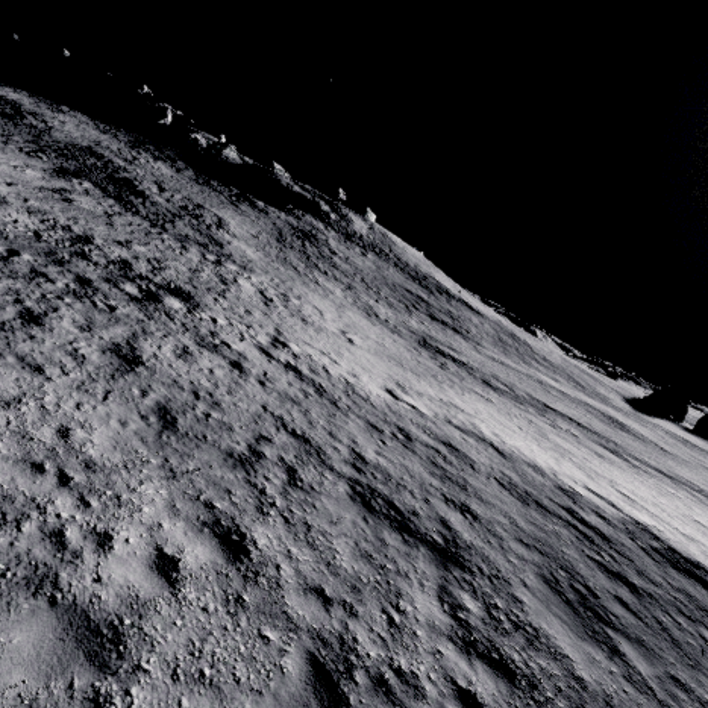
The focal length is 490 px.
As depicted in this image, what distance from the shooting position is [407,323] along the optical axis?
1615 inches

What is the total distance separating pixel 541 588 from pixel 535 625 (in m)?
1.27

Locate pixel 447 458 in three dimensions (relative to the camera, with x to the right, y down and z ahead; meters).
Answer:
(2.75, 2.97, 13.82)

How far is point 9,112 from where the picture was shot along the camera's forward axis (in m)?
42.4

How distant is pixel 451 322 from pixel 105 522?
49668mm

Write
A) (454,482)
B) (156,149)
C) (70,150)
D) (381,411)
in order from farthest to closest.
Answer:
(156,149) → (70,150) → (381,411) → (454,482)

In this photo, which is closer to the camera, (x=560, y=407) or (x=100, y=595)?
(x=100, y=595)

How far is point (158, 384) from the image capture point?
34.9 ft

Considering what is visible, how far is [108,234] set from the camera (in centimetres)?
2396

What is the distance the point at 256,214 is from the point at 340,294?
2042cm

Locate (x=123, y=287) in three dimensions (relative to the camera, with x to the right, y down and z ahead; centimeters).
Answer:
(-754, -225, 1674)

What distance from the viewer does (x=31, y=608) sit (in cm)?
505

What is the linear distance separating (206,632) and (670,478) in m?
30.4

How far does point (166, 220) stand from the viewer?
34.9 m

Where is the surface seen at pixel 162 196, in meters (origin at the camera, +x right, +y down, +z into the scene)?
(-15.61, -13.14, 41.26)

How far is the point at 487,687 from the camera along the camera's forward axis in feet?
21.2

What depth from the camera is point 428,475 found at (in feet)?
39.5

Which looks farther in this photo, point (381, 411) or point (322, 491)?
point (381, 411)

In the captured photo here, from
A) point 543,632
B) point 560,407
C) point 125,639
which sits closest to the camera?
point 125,639

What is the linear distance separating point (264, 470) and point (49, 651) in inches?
179

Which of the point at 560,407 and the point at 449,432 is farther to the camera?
the point at 560,407

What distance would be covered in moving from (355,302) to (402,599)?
32419 millimetres

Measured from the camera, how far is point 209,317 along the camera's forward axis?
1770 centimetres
